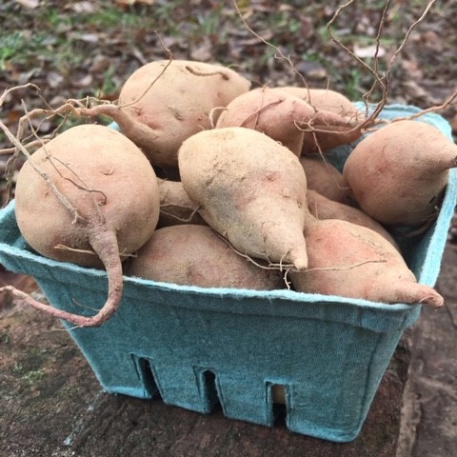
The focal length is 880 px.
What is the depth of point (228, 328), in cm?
31.4
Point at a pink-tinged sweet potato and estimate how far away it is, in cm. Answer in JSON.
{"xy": [170, 104], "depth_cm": 36.4}
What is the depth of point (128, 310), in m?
0.325
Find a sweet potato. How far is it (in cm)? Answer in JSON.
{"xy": [88, 207], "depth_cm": 30.2}
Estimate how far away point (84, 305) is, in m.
0.329
